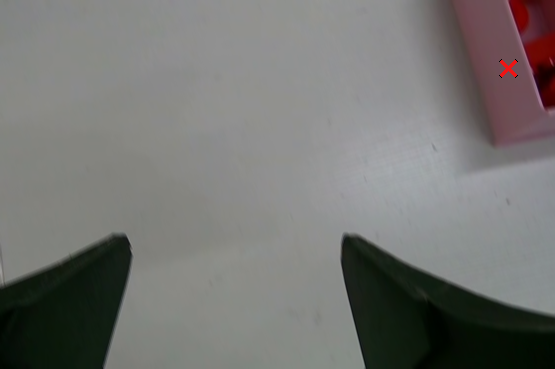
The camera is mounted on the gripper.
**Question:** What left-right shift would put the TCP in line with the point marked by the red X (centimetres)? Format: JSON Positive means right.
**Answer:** {"right_cm": 20.2}

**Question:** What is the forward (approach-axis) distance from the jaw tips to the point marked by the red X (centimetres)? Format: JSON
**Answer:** {"estimate_cm": 17.7}

